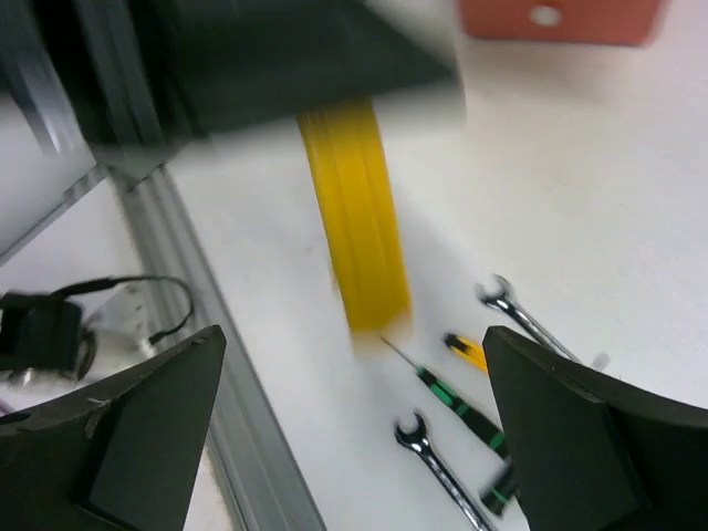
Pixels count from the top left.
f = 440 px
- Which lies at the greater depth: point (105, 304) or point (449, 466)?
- I'd go with point (105, 304).
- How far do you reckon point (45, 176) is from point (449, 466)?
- 0.700 m or so.
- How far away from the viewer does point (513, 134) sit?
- Looks like 0.424 m.
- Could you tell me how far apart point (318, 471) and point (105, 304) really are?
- Around 0.345 m.
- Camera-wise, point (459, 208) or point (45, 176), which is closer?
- Point (459, 208) is nearer.
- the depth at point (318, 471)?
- Looks like 0.389 m.
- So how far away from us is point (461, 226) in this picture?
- Roughly 0.414 m.
